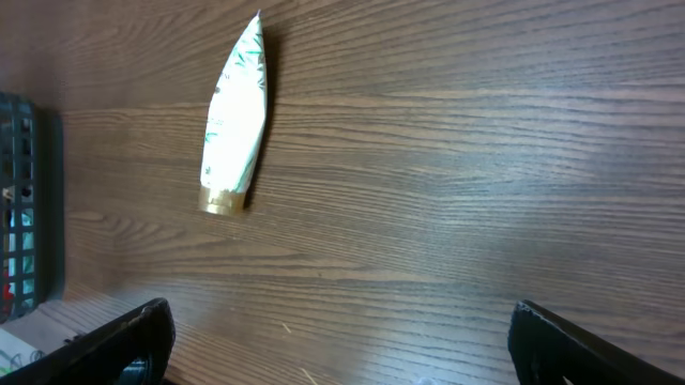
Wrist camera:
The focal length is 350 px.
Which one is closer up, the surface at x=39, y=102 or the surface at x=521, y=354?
surface at x=521, y=354

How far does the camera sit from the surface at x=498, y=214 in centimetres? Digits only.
28.0

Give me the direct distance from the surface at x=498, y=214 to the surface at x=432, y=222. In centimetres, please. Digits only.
5.3

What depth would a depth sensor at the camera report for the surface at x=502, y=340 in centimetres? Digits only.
27.8

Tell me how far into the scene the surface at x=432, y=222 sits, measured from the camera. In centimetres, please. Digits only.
30.4

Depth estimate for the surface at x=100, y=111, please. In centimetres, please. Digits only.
53.5

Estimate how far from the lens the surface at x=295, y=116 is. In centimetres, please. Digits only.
37.0

